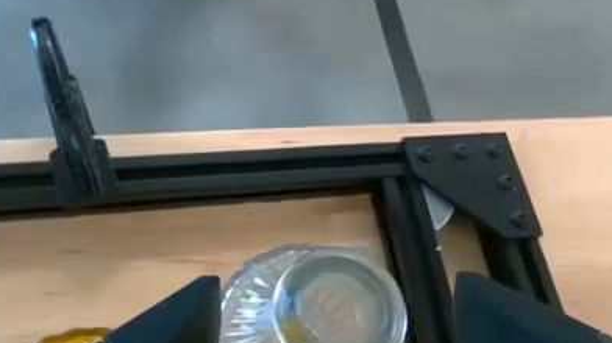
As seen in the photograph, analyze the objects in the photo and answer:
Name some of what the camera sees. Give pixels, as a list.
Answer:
- clear vase (313, 337)

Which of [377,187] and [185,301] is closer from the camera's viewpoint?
[185,301]

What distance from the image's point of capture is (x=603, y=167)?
0.32m

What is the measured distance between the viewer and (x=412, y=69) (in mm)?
1492

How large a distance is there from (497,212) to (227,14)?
137.4 centimetres

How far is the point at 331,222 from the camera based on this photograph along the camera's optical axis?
26.2cm

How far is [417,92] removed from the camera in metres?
1.45

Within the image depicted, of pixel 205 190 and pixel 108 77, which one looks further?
pixel 108 77

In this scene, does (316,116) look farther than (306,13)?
No

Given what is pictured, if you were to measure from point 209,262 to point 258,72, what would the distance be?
122.5 centimetres

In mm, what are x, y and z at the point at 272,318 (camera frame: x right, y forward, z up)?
(-10, 147, -44)

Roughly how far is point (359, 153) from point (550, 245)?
119mm

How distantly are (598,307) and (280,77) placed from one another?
122.7cm

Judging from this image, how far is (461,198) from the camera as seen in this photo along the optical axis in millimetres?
259

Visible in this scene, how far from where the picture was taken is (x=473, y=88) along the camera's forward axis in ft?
4.91

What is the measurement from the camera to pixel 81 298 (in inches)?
8.80

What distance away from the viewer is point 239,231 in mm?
252

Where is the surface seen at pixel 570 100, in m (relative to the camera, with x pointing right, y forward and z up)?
(0.784, 1.542, 0.208)
